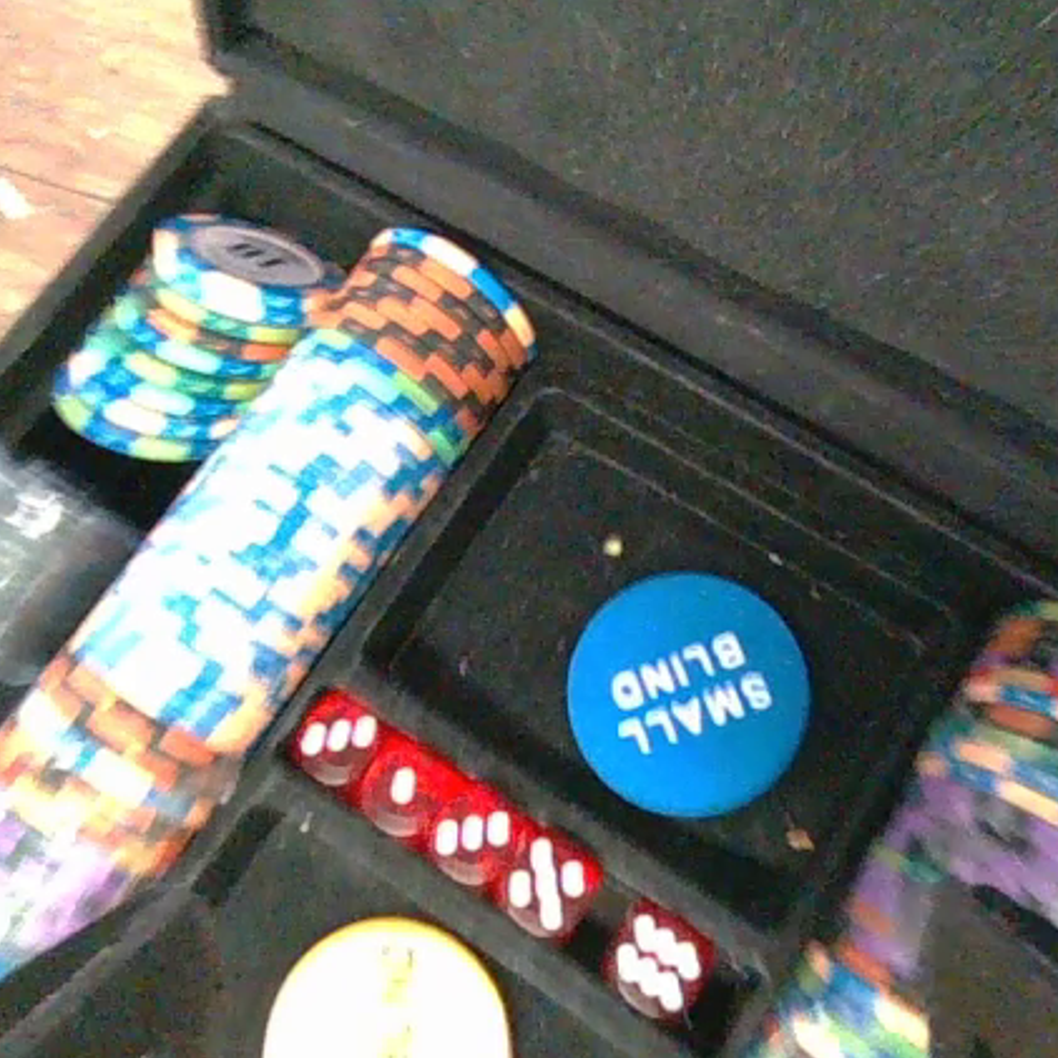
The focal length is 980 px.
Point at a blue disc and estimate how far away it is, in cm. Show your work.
Location: (689, 677)
Edges: (688, 574), (688, 818)
Size in the image = 818 - 574 = 244 px
Real size ~ 4.9 cm
Distance = focal length * real size / size in the image = 980 * 4.9 / 244 = 19.7 cm
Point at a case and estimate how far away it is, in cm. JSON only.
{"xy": [941, 302], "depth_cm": 16.6}
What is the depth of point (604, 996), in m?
0.173
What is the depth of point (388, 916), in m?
0.192
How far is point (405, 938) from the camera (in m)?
0.189
